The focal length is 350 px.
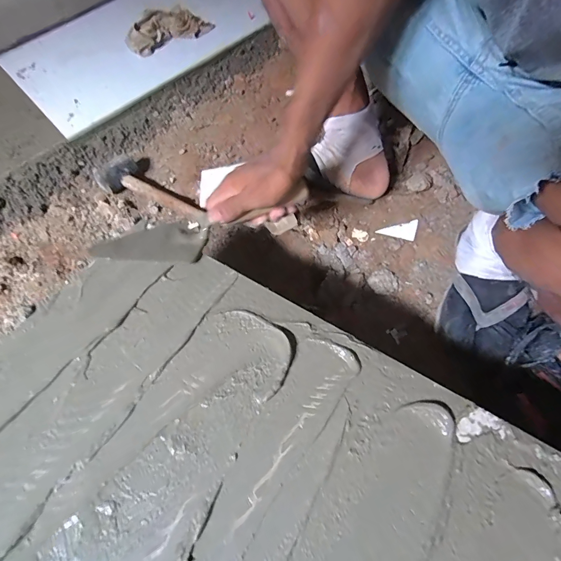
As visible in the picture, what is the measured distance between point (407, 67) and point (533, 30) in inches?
8.07

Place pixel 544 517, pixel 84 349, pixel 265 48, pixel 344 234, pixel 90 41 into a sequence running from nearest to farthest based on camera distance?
pixel 544 517 → pixel 84 349 → pixel 344 234 → pixel 265 48 → pixel 90 41

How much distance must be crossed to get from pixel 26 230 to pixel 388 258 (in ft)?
2.369

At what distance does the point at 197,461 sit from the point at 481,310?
0.396 metres

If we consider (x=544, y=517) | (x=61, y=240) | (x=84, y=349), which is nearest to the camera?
(x=544, y=517)

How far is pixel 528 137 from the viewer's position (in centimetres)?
25.3

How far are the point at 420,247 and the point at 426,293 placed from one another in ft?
0.285

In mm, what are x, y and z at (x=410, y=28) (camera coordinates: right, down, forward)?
(145, -282, 388)

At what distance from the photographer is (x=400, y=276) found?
1.876ft

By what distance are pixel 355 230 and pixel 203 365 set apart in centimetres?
36.9

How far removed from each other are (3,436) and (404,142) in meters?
0.758

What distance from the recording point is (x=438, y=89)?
1.311 feet

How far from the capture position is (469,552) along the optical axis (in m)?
0.268

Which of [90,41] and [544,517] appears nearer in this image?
[544,517]

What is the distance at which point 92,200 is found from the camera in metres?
0.736

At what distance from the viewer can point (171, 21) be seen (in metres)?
0.942

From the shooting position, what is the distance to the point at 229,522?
0.956ft

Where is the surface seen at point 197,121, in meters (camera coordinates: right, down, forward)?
(-0.199, -0.381, 0.833)

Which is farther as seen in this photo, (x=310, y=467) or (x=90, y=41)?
(x=90, y=41)

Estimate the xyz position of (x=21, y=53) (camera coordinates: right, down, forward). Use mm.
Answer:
(-766, -671, 1028)

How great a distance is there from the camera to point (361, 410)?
1.089ft

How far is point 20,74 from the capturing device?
96.2cm

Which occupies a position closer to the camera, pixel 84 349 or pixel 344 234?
pixel 84 349
